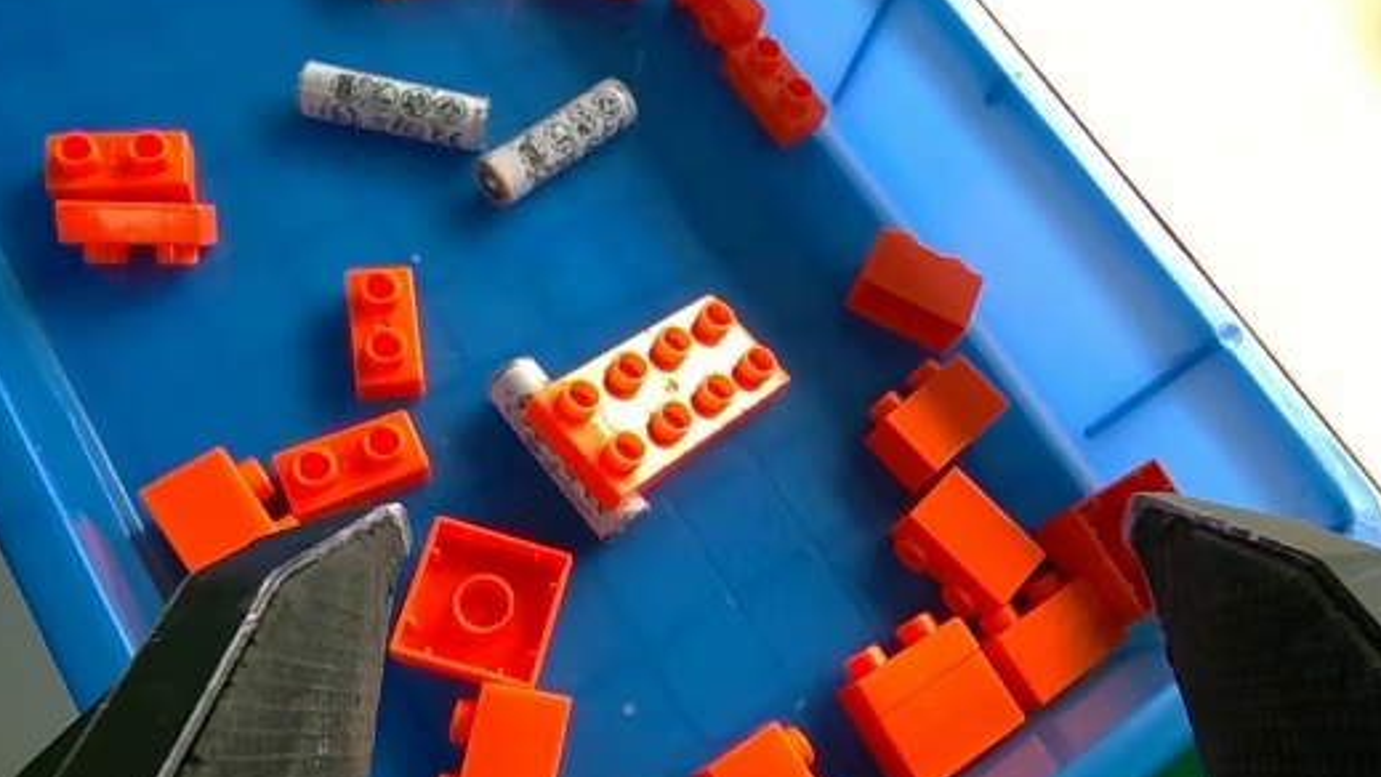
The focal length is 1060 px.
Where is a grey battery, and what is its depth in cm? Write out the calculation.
Pixel: (336, 94)
Edge pixels: (299, 87), (484, 125)
Size in pixels = √((484 - 299)² + (125 - 87)²) = 189 px
Real size ≈ 4.3 cm
Depth = focal length × real size / size in pixels = 1060 × 4.3 / 189 = 24.1 cm
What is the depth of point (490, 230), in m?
0.26
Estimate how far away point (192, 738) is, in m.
0.06
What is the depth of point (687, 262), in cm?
26.5
